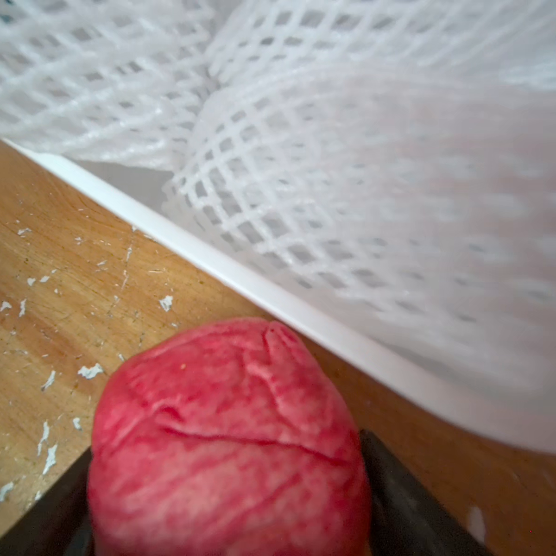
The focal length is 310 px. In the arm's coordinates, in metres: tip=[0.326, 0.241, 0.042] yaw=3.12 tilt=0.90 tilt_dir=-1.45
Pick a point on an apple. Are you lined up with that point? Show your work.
Apple: at (225, 433)
Going straight down, the gripper lands at: (238, 448)
Error right in the picture ≈ 0.003 m
Error up in the picture ≈ 0.005 m
Picture right, in the arm's axes = (cos(yaw), sin(yaw)) = (cos(3.12), sin(3.12)) = (-1.000, 0.022)
Picture up, in the arm's axes = (-sin(yaw), cos(yaw)) = (-0.022, -1.000)
Move = error right × picture right + error up × picture up = 0.003 × (-1.000, 0.022) + 0.005 × (-0.022, -1.000) = (-0.003, -0.005) m
Target = tip + move = (0.326, 0.241) + (-0.003, -0.005) = (0.323, 0.236) m
Length of the move = √((-0.003)² + (-0.005)²) = 0.006 m
Lined up (within 0.02 m)? 0.006 < 0.02, so yes
